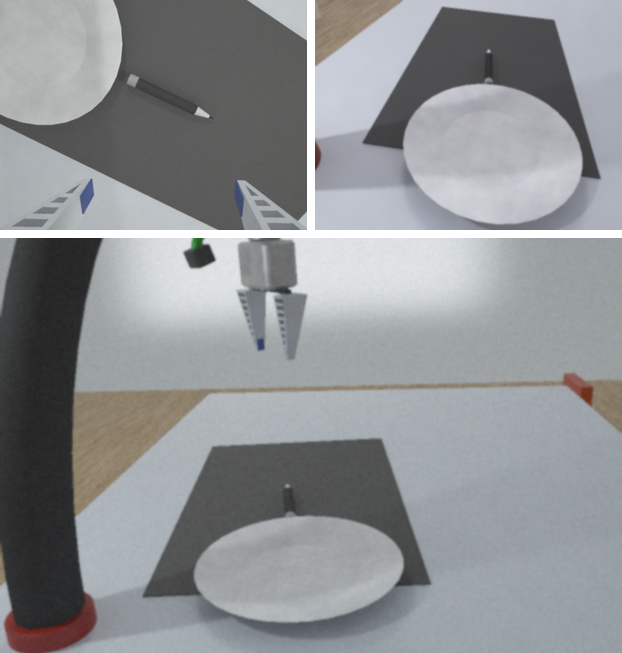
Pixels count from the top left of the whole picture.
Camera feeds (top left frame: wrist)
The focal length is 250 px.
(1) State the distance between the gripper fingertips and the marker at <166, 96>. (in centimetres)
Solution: That's about 21.3 cm.
